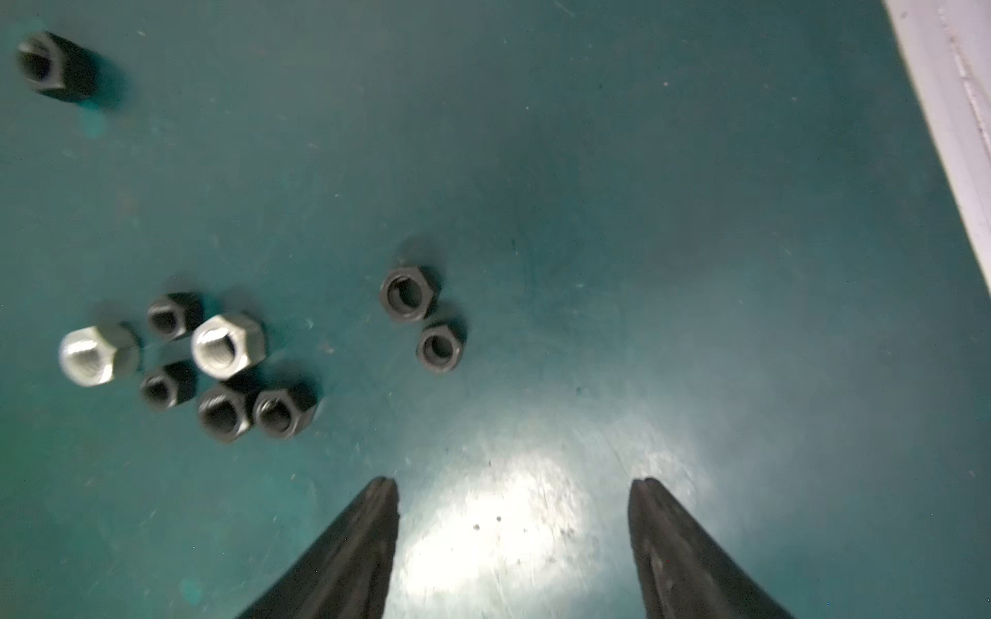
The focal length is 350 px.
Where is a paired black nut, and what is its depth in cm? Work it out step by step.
Position in the image: (284, 407)
Edge pixels: (280, 389), (290, 437)
Size in the image = sqrt((290 - 280)^2 + (437 - 389)^2) = 49 px
Real size ≈ 2.1 cm
Depth = focal length * real size / size in the image = 350 * 2.1 / 49 = 15.0 cm
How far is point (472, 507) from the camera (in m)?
0.162
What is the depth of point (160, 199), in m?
0.159
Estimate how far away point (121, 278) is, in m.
0.165
